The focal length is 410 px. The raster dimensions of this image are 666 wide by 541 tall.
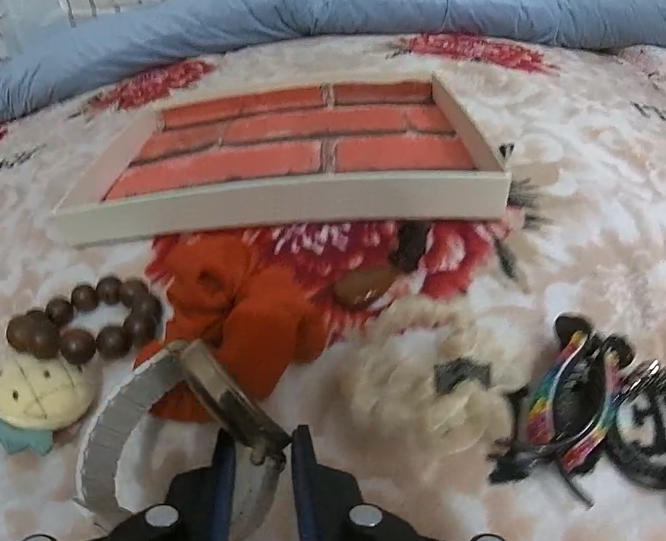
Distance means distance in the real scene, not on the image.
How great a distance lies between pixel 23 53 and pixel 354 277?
3.785 ft

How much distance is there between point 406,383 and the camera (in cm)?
16.9

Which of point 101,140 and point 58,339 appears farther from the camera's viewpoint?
point 101,140

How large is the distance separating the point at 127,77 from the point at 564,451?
939 millimetres

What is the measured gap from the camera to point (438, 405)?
0.153 metres

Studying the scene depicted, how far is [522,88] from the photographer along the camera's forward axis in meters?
0.424

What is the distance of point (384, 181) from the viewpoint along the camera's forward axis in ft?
0.804

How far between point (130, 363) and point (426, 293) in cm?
16.6

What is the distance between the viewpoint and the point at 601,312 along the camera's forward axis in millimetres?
203

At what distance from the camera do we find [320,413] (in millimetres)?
171

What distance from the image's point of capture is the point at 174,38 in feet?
2.312

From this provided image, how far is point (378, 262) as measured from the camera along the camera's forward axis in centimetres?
24.6

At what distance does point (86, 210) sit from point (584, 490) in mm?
338

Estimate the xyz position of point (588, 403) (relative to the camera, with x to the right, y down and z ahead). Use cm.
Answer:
(11.1, 5.0, 14.3)

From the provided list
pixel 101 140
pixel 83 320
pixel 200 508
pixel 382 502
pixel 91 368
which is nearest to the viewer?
pixel 200 508

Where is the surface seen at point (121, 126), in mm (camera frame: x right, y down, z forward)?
(-276, -208, 486)

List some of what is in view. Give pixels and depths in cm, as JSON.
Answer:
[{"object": "watch", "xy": [192, 425], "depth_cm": 16.9}]

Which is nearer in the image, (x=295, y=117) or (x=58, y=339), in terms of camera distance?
(x=58, y=339)
